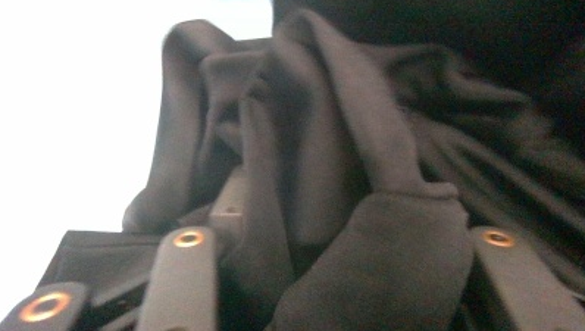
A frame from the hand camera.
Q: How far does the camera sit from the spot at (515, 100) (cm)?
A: Approx. 10.0 cm
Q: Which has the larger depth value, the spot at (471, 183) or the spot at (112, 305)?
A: The spot at (471, 183)
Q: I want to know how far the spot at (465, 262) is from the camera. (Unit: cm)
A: Approx. 6.1 cm
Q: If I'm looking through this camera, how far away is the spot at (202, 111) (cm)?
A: Approx. 13.7 cm
